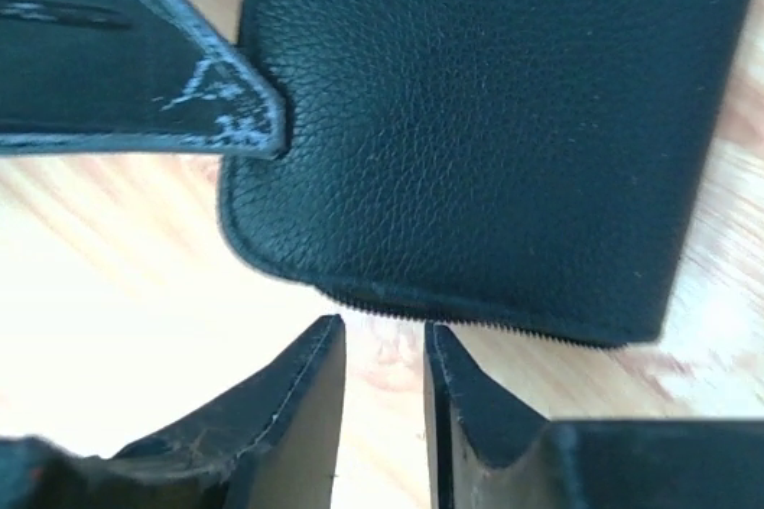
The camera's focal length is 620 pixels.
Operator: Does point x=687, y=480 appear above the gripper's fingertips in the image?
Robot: No.
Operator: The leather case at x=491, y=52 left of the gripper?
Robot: No.
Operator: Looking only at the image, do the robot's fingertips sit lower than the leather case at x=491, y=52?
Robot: Yes.
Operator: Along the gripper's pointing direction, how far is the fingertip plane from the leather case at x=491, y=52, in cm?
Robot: 3.5
